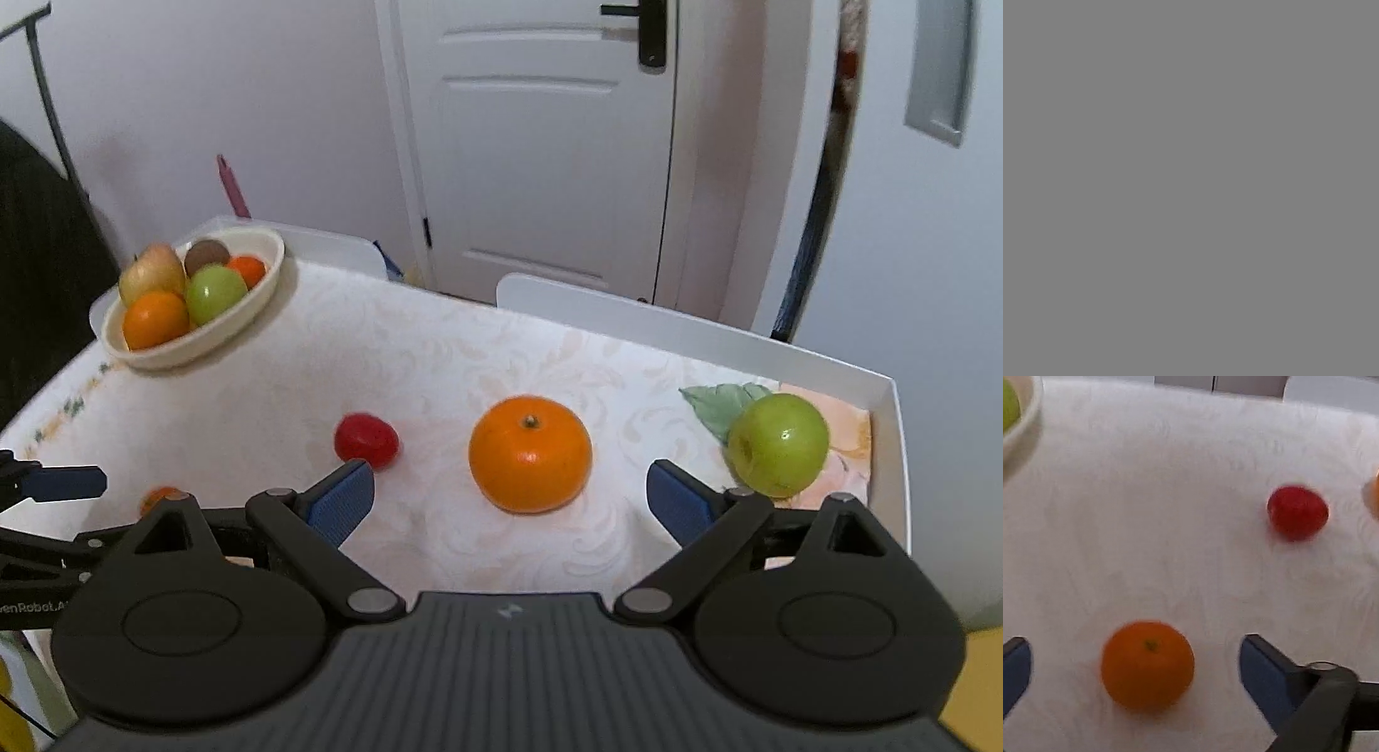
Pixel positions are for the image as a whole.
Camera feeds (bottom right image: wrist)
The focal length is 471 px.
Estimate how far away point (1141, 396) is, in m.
0.357
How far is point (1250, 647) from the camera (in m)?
0.131
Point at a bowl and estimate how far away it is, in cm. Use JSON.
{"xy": [1018, 430], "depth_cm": 26.5}
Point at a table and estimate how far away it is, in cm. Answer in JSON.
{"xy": [1144, 556], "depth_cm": 24.5}
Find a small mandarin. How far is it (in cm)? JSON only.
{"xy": [1147, 664], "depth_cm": 16.8}
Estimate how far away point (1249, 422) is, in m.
0.338
